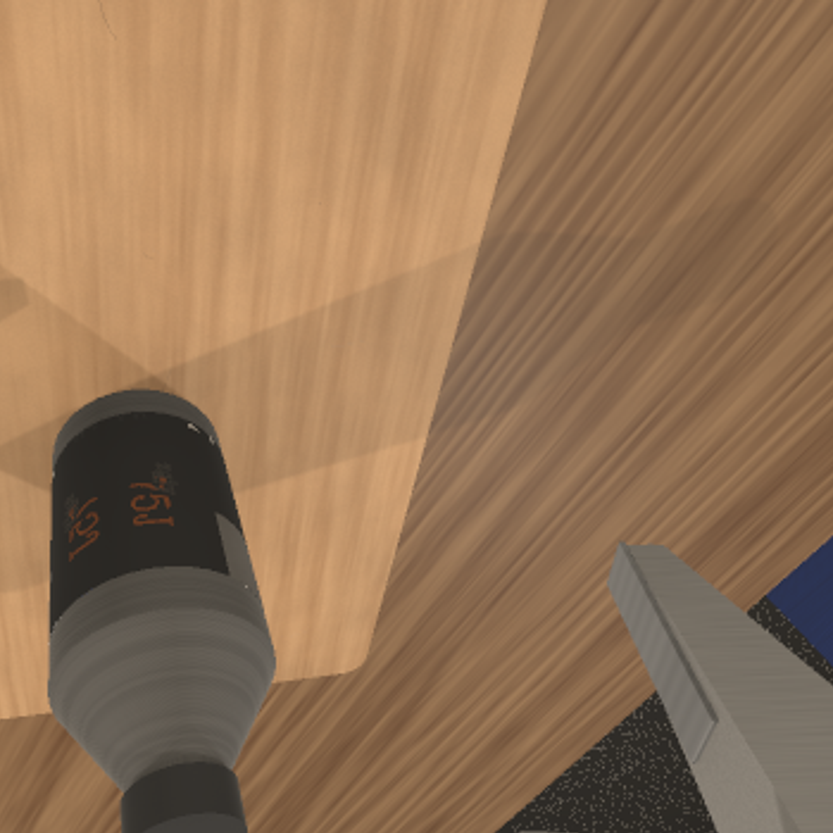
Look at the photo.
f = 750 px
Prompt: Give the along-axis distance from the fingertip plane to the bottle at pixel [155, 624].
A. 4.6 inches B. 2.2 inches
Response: B

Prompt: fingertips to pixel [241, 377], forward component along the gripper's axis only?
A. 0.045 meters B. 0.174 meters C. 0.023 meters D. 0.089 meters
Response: B

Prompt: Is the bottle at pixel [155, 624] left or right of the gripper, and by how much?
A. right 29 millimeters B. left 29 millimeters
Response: B

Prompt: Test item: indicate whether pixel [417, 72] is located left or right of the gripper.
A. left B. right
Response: B

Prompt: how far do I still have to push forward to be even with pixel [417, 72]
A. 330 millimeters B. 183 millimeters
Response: B

